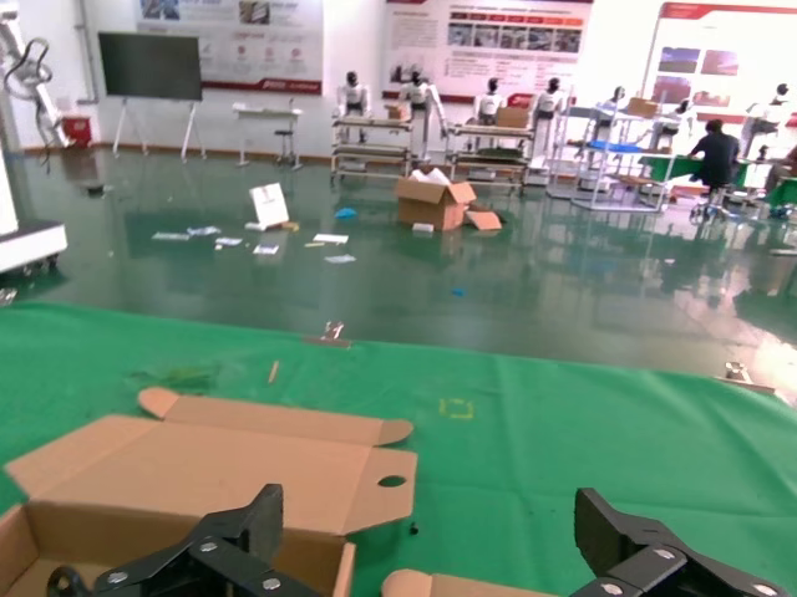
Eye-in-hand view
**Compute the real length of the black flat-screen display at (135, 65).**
118.9 centimeters

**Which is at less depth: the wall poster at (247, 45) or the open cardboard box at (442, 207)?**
the open cardboard box

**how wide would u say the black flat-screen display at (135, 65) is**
71.9 centimeters

